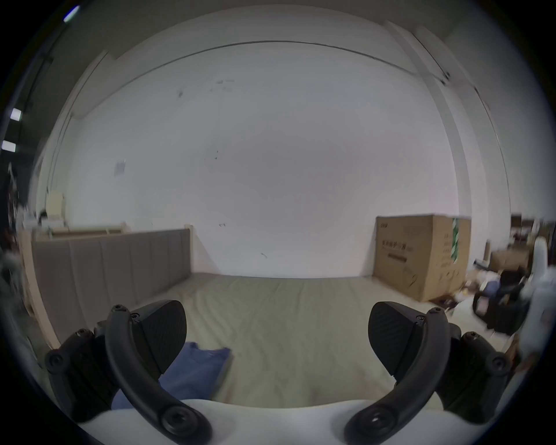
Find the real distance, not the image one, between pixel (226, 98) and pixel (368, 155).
141 cm
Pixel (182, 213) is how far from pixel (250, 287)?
83 cm
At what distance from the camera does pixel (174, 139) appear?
123 cm
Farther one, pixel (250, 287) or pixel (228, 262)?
pixel (228, 262)
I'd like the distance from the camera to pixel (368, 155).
121 cm
